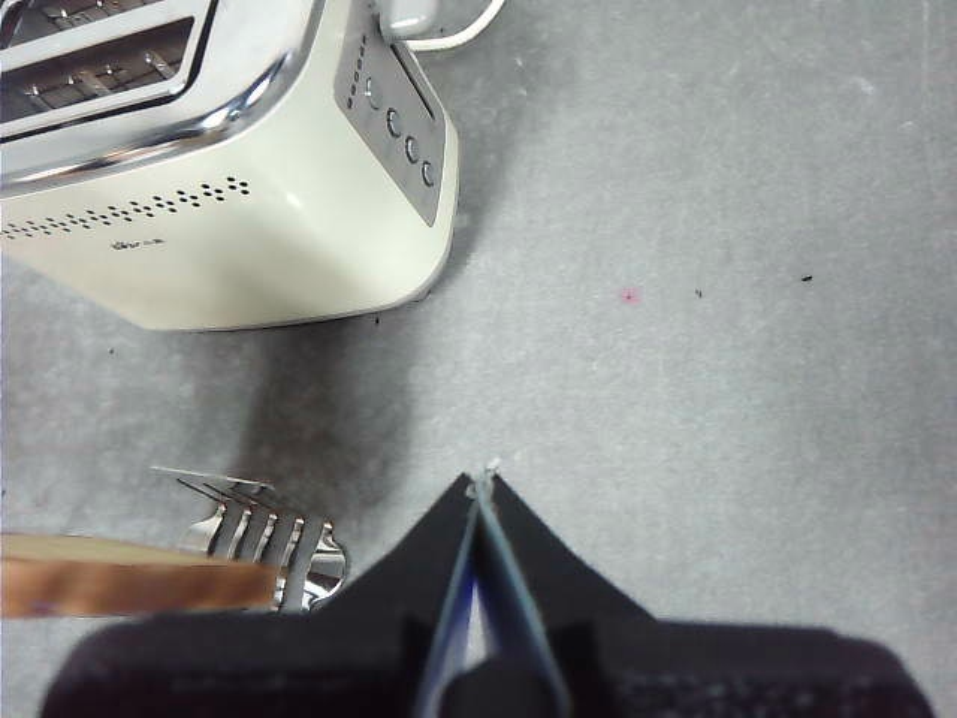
Operator: For the toaster at pixel (225, 163) to switch to the other side of the gripper, must it move right or left in the camera's view?
a: right b: left
Robot: a
Operator: If the toaster at pixel (225, 163) and the button at pixel (394, 123) were both pushed leftward across the camera's view, which of the toaster at pixel (225, 163) or the button at pixel (394, 123) would be in the lead?
a: the button b: the toaster
Robot: b
